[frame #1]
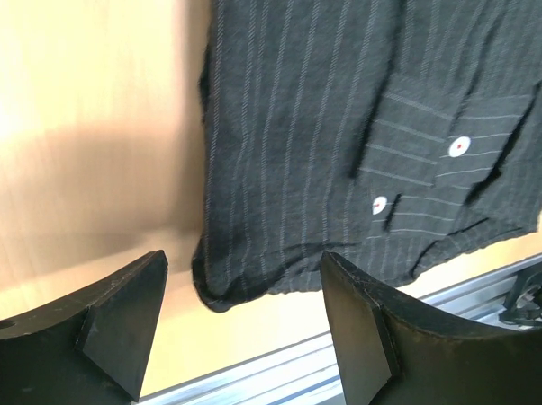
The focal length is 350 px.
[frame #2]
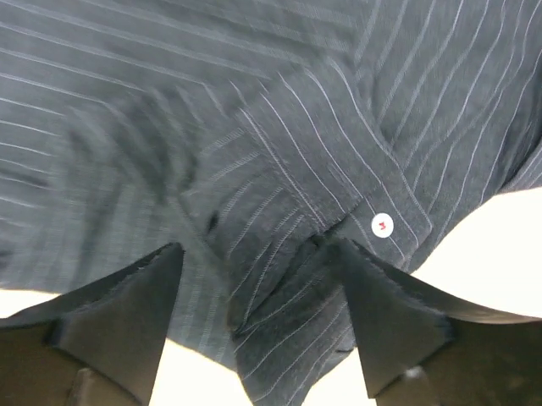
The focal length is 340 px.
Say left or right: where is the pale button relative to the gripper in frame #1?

Right

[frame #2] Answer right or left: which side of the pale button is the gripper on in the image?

Left

